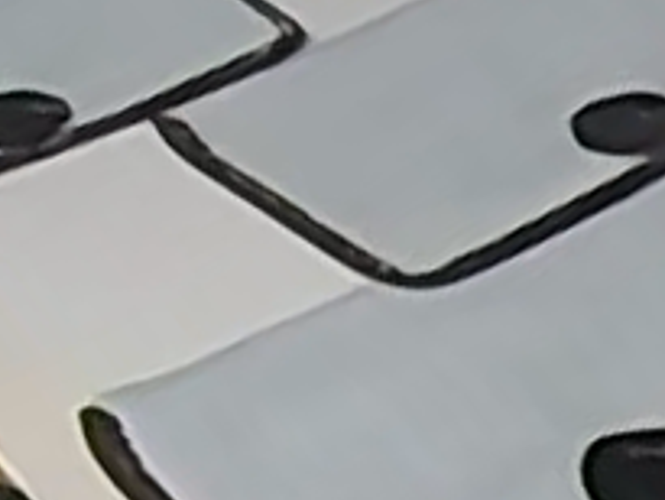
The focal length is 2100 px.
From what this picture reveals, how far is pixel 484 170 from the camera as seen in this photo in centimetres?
66.0

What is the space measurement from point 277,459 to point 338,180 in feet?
0.428

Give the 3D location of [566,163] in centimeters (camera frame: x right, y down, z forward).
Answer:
(7.2, -2.7, 66.2)

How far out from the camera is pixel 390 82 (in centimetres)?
71.4

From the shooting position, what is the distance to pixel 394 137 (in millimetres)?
681

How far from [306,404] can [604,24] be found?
21.5cm

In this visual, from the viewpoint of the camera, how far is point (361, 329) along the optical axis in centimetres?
59.7

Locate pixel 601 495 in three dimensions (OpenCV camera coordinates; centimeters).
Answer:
(6.8, 6.2, 54.0)

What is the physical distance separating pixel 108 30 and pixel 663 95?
0.198 metres

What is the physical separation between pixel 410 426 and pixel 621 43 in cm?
19.8

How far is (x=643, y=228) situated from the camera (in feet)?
2.075

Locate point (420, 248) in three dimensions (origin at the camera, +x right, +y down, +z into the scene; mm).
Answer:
(26, -1, 628)

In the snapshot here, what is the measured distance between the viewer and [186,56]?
0.722m

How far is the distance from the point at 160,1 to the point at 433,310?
20.5 cm

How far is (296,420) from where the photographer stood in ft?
1.864

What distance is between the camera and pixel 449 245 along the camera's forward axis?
0.630 metres

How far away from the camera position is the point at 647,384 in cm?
57.6
